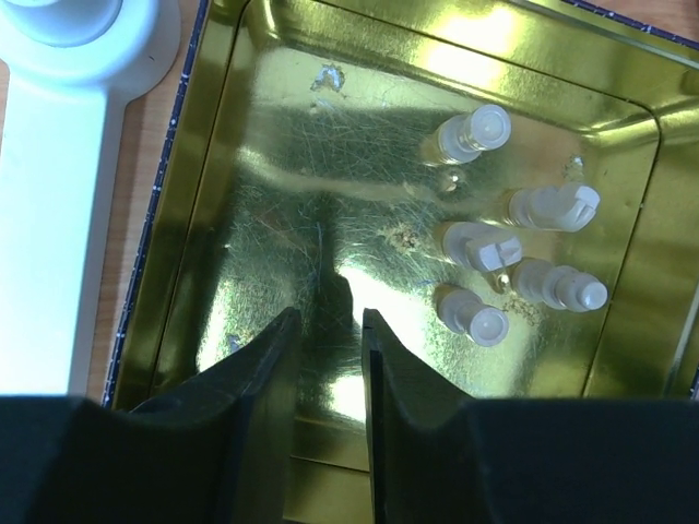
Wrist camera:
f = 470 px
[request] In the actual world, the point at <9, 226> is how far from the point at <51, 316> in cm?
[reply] roughly 3 centimetres
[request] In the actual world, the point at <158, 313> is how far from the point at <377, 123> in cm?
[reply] roughly 10 centimetres
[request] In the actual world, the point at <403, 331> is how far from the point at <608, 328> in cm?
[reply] roughly 8 centimetres
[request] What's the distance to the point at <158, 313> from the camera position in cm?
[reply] The point at <158, 313> sits about 15 centimetres away.
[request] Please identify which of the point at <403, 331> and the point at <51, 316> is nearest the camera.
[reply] The point at <51, 316> is closer.
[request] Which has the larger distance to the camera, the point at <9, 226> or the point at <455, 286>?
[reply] The point at <455, 286> is deeper.
